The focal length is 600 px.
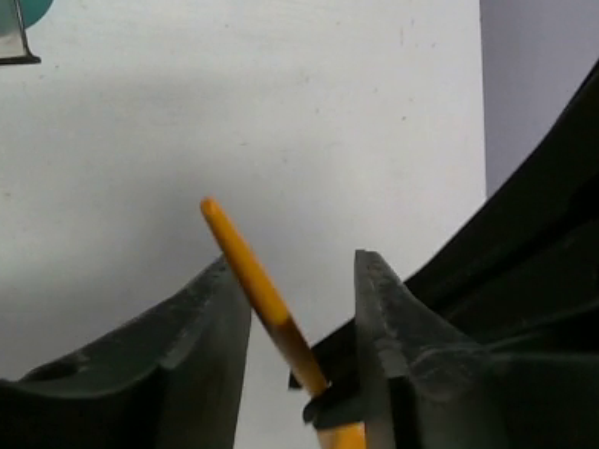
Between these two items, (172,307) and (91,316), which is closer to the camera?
(172,307)

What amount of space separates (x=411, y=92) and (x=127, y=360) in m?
0.474

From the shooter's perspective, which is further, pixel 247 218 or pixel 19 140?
pixel 247 218

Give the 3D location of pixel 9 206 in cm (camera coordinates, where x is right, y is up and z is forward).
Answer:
(-11.8, 0.8, 24.9)

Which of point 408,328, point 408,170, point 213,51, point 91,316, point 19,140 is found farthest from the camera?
point 408,170

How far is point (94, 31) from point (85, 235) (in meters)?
0.092

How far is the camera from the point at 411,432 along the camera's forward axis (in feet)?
0.154

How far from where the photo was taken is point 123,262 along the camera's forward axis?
295 millimetres

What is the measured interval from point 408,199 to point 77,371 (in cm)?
47.0

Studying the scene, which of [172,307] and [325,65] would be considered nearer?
[172,307]

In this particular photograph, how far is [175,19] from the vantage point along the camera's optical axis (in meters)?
0.307

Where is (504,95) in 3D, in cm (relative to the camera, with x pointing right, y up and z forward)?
(24.9, 15.6, 71.3)

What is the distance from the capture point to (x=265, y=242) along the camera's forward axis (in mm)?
378

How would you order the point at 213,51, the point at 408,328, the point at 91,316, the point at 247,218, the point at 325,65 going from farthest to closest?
the point at 325,65
the point at 247,218
the point at 213,51
the point at 91,316
the point at 408,328

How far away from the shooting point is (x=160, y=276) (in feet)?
1.030

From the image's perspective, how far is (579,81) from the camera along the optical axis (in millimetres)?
660

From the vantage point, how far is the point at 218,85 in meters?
0.335

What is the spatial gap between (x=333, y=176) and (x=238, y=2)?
5.59 inches

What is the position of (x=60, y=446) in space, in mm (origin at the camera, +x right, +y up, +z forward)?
(-20, -18, 52)

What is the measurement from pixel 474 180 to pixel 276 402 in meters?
0.362

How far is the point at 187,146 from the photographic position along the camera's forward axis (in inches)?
12.64

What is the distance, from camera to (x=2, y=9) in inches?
7.43

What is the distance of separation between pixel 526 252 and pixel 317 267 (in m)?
0.287
